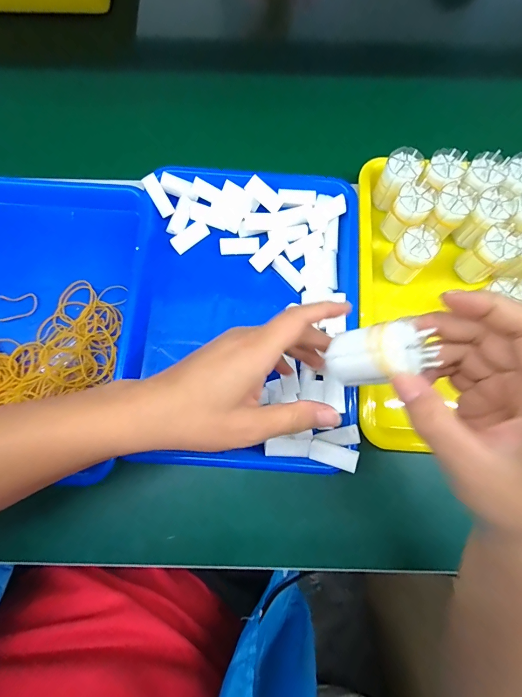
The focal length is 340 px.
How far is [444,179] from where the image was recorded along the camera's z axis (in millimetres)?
362

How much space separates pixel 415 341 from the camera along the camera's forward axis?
209 millimetres

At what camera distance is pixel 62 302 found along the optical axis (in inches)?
15.43

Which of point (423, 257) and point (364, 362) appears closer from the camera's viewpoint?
point (364, 362)

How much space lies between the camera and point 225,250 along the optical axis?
402 millimetres

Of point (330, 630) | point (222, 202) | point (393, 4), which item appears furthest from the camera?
point (393, 4)

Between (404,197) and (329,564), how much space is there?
38.0 cm

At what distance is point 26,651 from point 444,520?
14.84 inches

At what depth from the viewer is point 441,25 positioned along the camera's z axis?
1215 mm

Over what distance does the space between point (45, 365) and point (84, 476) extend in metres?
0.120

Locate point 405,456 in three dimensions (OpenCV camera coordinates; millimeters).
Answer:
(143, 107, 341)

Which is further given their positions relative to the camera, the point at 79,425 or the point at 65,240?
the point at 65,240

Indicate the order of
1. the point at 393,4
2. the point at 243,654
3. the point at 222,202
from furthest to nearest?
1. the point at 393,4
2. the point at 222,202
3. the point at 243,654

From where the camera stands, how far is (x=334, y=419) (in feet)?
0.819

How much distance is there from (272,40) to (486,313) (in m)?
1.602

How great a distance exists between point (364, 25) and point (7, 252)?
59.34 inches

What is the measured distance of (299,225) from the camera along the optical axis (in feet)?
1.331

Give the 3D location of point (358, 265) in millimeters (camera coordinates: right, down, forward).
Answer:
(108, -92, 382)

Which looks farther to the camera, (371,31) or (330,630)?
(371,31)

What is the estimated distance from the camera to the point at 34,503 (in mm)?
347

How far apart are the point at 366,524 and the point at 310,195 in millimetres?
369

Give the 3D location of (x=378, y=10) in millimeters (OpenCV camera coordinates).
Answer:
(414, -1192, 1214)

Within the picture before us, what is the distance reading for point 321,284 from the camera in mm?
389
